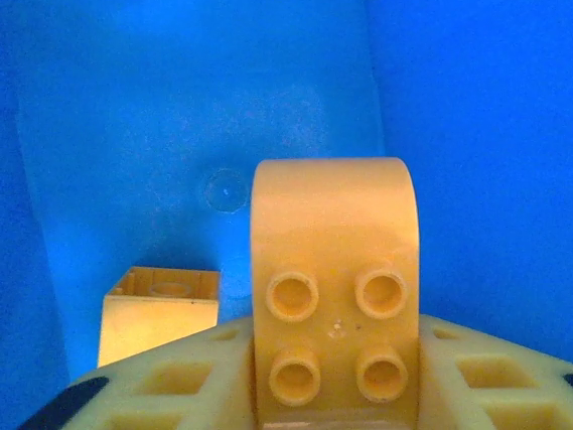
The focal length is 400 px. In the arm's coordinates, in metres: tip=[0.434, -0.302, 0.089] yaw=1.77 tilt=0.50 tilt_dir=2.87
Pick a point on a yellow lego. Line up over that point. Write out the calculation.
Yellow lego: at (334, 249)
Spot straight below the gripper: (332, 337)
Offset right in the picture ≈ -0.004 m
Offset up in the picture ≈ 0.024 m
Picture right, in the arm's axes = (cos(yaw), sin(yaw)) = (cos(1.77), sin(1.77)) = (-0.198, 0.980)
Picture up, in the arm's axes = (-sin(yaw), cos(yaw)) = (-0.980, -0.198)
Move = offset right × picture right + offset up × picture up = -0.004 × (-0.198, 0.980) + 0.024 × (-0.980, -0.198) = (-0.023, -0.009) m
Target = tip + move = (0.434, -0.302) + (-0.023, -0.009) = (0.411, -0.311) m
Length of the move = √((-0.023)² + (-0.009)²) = 0.025 m
Already lined up (within 0.02 m)? 0.025 ≥ 0.02, so no
